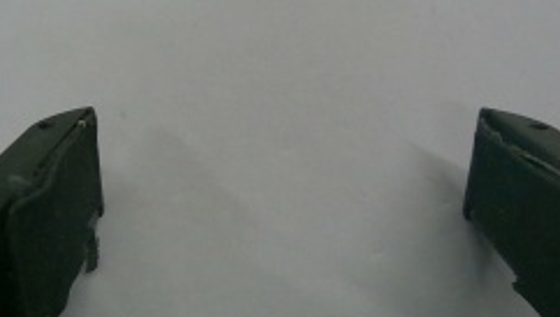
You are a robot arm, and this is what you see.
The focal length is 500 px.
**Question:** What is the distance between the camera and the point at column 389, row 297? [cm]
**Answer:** 10.4 centimetres

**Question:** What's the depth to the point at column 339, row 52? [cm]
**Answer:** 12.7 centimetres

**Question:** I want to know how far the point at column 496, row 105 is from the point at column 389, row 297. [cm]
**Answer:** 5.4 centimetres

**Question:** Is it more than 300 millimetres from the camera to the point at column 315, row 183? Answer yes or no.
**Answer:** no

